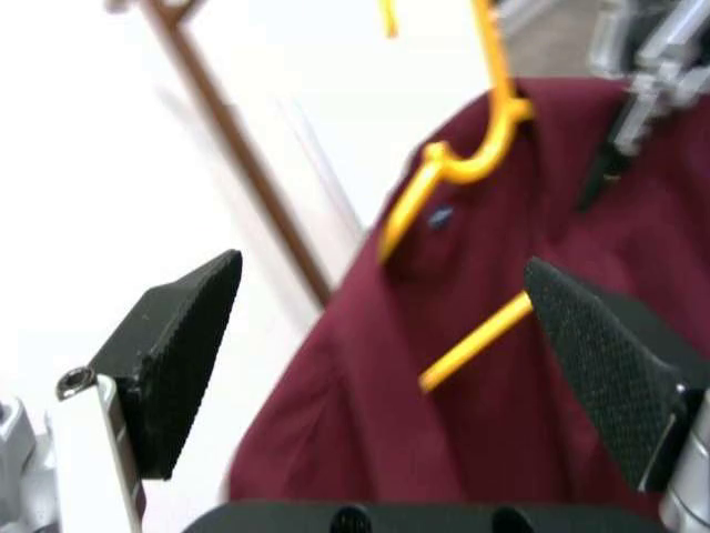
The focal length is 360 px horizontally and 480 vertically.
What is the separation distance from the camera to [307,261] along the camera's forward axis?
3.077 feet

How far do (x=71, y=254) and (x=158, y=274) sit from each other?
125mm

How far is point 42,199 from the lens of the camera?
1.671 ft

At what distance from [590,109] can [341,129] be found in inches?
38.73

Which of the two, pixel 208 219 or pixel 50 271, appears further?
pixel 208 219

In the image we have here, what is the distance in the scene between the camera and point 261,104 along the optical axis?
1.05 metres

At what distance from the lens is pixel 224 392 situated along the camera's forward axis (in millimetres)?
665

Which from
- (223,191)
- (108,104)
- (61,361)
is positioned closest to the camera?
(61,361)

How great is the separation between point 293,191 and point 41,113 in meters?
0.61

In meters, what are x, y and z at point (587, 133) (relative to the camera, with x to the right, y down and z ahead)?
(0.187, -0.080, 0.284)

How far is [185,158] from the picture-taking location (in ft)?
2.37

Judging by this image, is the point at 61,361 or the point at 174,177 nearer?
the point at 61,361

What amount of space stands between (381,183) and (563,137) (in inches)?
36.99

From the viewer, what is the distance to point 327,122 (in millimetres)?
1212

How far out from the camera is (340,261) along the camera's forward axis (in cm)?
115.7

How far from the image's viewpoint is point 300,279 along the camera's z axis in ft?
2.97

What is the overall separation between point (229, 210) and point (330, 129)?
54.5cm

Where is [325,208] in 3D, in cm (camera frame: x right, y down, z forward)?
(-8.8, -14.7, 117.5)

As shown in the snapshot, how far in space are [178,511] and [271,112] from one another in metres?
0.82

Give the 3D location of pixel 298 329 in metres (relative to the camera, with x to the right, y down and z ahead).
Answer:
(-0.127, 0.108, 0.853)

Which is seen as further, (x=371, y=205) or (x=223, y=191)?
(x=371, y=205)

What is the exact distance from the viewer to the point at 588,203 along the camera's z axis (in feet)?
0.95

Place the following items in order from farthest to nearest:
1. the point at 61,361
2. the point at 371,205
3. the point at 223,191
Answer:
the point at 371,205
the point at 223,191
the point at 61,361
